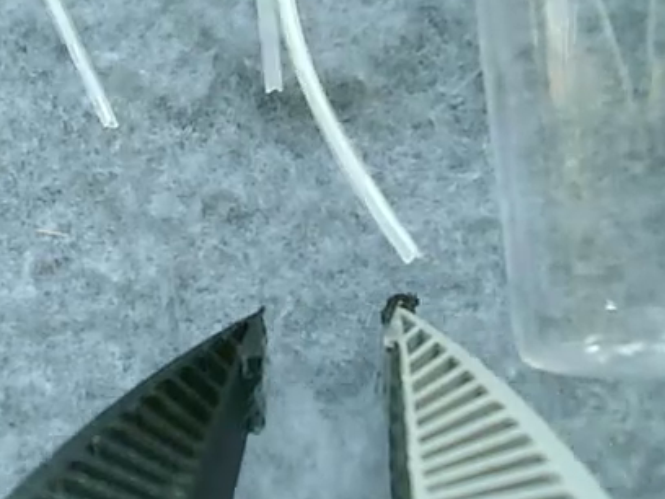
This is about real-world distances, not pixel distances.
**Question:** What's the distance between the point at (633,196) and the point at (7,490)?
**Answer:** 133 mm.

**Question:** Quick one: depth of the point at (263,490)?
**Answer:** 139 mm.

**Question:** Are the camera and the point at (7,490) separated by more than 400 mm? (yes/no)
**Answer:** No.

